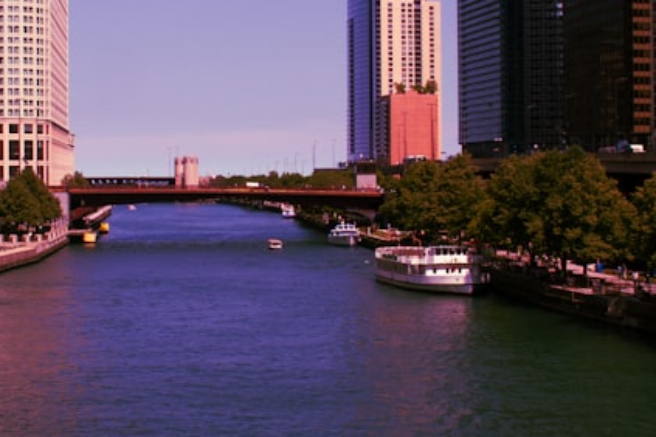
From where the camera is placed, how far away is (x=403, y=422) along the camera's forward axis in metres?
58.6

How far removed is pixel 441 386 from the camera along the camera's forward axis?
6828 centimetres

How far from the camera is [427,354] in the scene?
8092 cm

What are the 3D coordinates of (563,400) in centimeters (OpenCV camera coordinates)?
(1216, 948, 6380)

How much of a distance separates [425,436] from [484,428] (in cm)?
340

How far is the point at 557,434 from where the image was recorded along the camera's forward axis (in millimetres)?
55725

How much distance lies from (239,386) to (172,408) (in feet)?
23.0

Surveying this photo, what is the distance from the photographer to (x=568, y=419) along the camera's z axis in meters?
59.0

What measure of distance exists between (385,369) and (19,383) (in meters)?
22.2

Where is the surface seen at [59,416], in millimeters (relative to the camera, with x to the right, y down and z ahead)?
(-13359, 9861, 58818)

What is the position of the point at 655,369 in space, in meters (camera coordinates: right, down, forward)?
(19.31, 8.99, 73.37)

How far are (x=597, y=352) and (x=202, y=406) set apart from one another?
31.0 metres

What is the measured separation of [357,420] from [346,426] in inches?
63.8

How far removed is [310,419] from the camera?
193 ft

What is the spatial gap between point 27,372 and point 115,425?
56.4 ft

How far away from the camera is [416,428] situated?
5716 cm

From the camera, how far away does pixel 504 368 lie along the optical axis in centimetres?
7484

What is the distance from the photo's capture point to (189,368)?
73693 millimetres
